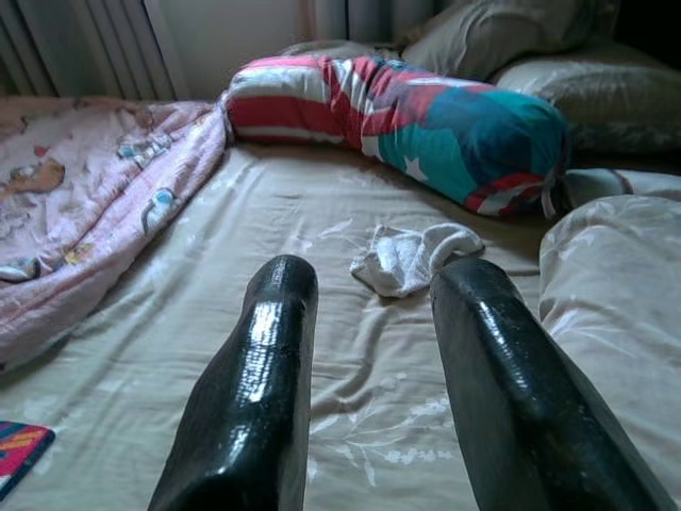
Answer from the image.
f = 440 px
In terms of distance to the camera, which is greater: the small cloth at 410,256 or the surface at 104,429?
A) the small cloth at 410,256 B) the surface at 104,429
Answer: A
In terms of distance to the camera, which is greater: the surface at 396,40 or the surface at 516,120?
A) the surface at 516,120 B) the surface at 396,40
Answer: B
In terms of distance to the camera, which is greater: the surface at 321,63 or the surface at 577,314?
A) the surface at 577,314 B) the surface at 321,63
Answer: B
